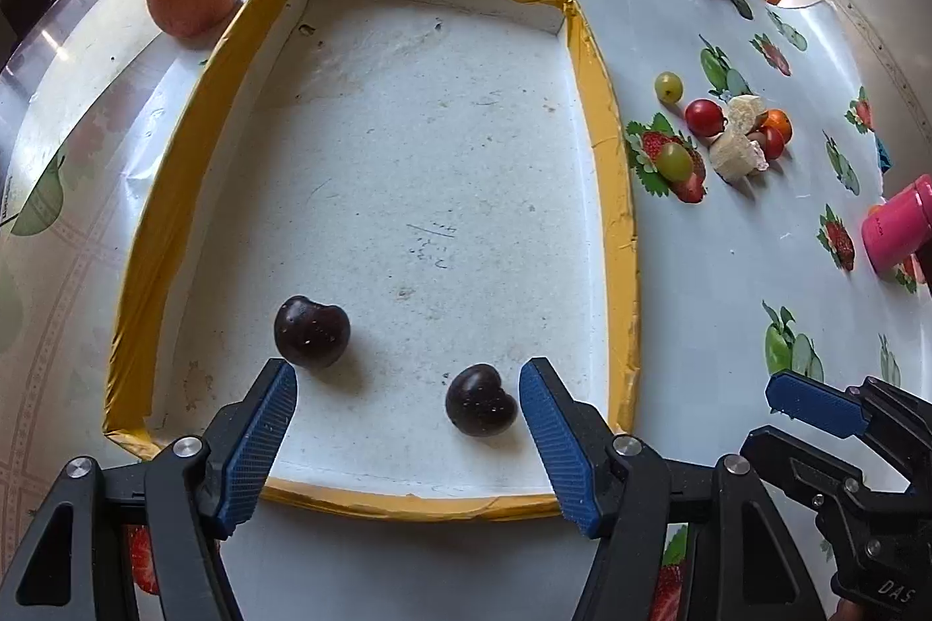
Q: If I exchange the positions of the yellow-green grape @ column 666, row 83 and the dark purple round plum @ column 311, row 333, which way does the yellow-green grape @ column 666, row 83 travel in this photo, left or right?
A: left
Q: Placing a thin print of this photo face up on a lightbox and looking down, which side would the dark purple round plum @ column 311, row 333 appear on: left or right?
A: left
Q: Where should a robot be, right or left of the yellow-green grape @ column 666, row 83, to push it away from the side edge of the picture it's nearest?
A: right
